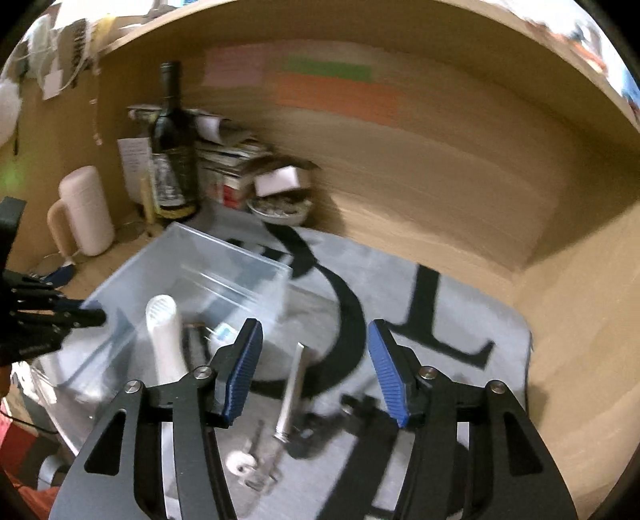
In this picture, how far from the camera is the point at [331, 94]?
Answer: 32.9 centimeters
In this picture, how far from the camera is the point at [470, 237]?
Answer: 36.9 centimeters
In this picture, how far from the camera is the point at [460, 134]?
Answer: 28.6 centimeters
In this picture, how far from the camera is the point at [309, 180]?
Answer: 42.7 centimeters
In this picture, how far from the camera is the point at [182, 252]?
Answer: 29.4 centimeters
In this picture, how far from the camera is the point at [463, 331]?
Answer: 29.5 centimeters
